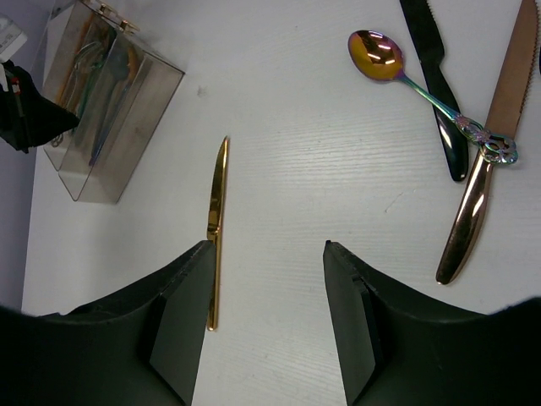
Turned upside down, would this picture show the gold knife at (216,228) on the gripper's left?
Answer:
no
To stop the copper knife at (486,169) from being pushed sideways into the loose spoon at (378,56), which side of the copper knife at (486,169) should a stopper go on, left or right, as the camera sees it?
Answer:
left
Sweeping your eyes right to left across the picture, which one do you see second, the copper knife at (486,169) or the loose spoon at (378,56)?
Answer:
the loose spoon
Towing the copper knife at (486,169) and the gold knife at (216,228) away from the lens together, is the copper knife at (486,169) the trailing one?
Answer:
yes
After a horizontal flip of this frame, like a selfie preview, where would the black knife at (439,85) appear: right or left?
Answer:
left
